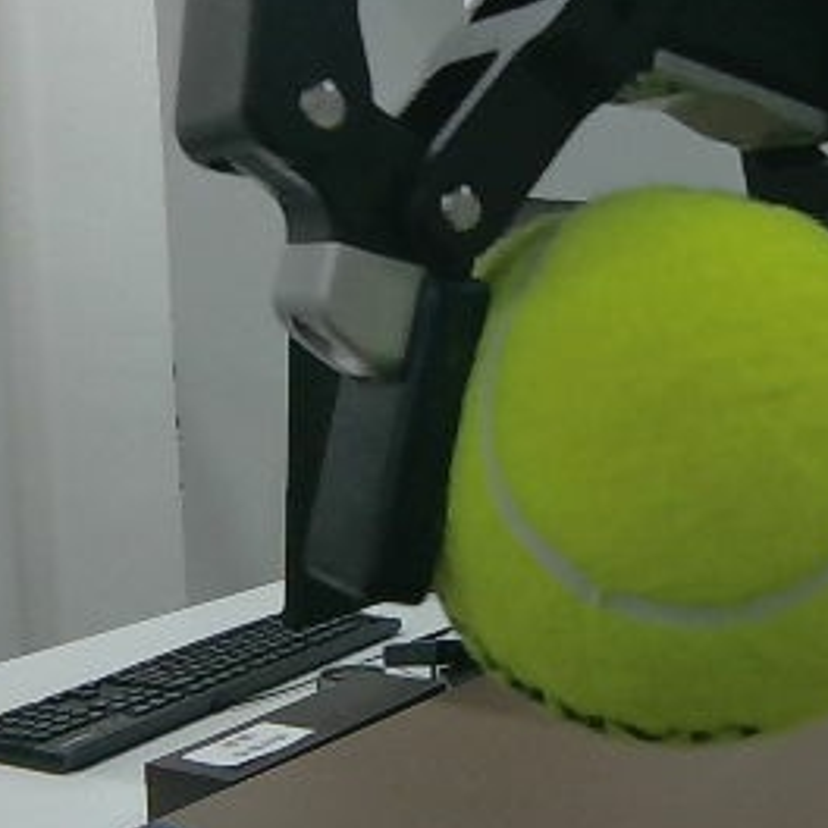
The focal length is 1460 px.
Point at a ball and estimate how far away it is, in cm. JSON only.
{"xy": [704, 468], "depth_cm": 21.1}
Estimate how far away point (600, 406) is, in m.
0.212
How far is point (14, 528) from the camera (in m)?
2.480
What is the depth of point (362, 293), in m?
0.213
